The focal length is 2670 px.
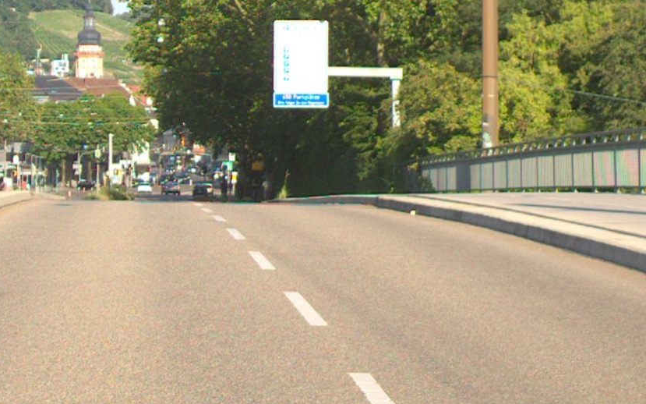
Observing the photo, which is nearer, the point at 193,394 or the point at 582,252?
the point at 193,394

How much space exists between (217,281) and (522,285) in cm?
240

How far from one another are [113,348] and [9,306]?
304 centimetres

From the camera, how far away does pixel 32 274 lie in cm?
2125

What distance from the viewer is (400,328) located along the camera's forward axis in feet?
55.9

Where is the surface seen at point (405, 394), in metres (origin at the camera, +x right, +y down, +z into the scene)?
(0.41, 0.95, 13.33)

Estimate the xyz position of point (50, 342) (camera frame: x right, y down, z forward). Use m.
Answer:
(-1.60, 0.82, 15.63)

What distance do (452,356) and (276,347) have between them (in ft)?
3.56

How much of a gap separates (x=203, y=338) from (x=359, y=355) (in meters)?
1.29

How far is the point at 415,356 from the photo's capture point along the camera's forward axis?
50.0ft

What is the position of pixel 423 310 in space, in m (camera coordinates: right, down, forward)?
(0.69, 0.74, 18.37)

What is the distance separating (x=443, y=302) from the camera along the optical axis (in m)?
19.3

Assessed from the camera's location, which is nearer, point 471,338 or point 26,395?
point 26,395

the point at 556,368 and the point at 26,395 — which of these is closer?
the point at 26,395

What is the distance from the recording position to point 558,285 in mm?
21119

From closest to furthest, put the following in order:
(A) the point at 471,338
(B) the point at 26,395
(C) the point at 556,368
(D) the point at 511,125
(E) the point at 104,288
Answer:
(B) the point at 26,395
(C) the point at 556,368
(A) the point at 471,338
(E) the point at 104,288
(D) the point at 511,125

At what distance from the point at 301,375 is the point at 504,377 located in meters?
1.08

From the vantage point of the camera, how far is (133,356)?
14908 millimetres

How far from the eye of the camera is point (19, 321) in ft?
56.0

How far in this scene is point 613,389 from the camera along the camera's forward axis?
13723mm

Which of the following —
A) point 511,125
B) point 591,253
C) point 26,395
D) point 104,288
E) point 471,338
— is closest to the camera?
point 26,395

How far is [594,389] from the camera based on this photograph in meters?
13.7

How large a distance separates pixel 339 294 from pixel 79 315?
288cm
